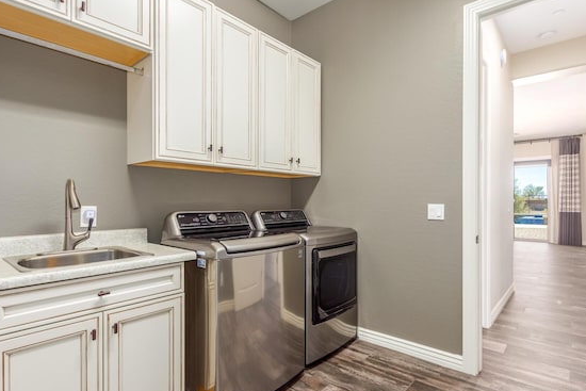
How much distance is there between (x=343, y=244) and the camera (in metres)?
2.47

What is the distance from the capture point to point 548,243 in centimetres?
814

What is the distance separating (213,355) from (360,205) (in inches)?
62.1

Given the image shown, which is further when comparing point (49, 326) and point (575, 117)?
point (575, 117)

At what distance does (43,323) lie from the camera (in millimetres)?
1272

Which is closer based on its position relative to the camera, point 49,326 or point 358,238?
point 49,326

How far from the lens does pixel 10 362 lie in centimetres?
121

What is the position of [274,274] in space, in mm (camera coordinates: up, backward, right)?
(-481, -1938, -109)

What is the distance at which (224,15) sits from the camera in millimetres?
2169

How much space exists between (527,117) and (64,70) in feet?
25.3

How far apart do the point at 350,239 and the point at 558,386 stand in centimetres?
161

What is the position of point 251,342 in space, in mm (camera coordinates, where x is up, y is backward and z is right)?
(-829, -1796, -227)

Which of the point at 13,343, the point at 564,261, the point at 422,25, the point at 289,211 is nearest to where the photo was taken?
the point at 13,343

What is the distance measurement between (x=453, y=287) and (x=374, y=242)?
2.19 ft

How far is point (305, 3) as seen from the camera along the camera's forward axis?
9.57ft

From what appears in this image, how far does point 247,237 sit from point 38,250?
3.53ft

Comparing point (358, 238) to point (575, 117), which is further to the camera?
point (575, 117)

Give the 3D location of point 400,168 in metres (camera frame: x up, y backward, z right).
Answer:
(0.20, -2.41, 0.83)

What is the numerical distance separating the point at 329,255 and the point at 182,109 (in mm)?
1387

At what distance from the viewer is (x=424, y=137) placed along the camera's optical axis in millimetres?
2274

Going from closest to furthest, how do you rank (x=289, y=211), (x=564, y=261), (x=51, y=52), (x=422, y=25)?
1. (x=51, y=52)
2. (x=422, y=25)
3. (x=289, y=211)
4. (x=564, y=261)

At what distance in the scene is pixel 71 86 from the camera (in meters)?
1.90

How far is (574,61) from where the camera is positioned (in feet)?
10.9
